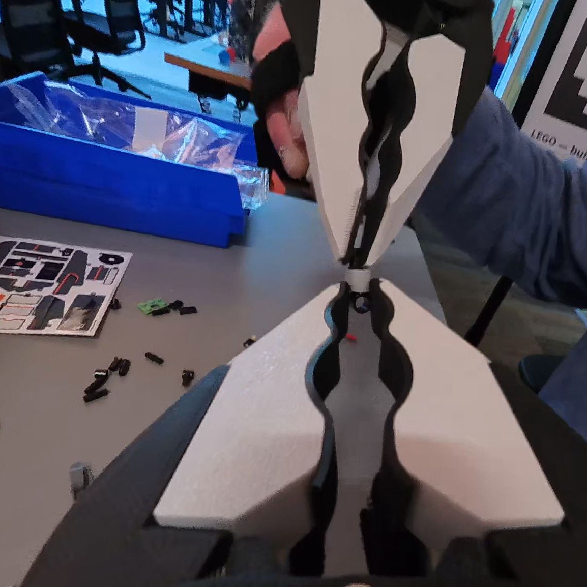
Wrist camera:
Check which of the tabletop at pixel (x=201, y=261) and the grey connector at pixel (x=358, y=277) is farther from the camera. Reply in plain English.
It would be the tabletop.
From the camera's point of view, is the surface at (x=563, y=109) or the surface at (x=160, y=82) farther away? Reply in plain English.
The surface at (x=160, y=82) is deeper.
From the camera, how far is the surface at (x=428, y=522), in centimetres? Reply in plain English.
Close to 6.3cm.
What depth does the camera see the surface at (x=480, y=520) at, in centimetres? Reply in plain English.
Approximately 5.6cm.
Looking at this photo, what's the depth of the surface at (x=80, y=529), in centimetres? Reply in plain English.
Looks like 6.5cm.
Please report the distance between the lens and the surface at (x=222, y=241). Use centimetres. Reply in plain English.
I'd say 55.0cm.
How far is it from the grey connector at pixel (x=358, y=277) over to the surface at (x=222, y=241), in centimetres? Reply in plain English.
Just about 42.0cm.
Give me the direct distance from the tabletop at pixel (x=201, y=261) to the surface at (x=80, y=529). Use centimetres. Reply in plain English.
About 47.1cm apart.
